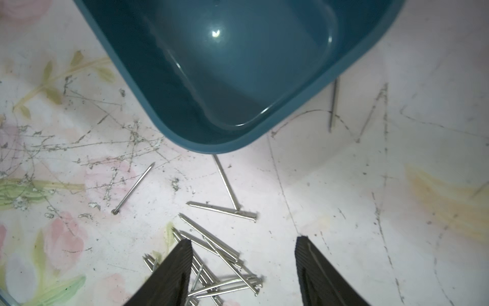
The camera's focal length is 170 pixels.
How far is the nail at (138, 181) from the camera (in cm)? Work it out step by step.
Real span ~ 7.5 cm
Edge pixels: (112, 214), (154, 164)
Apparent span = sqrt((154 - 112)**2 + (214 - 164)**2) = 65 px
Depth = focal length * real span / apparent span = 170 * 7.5 / 65 = 19.6 cm
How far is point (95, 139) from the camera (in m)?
0.20
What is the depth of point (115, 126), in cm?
19.2
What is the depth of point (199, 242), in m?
0.18
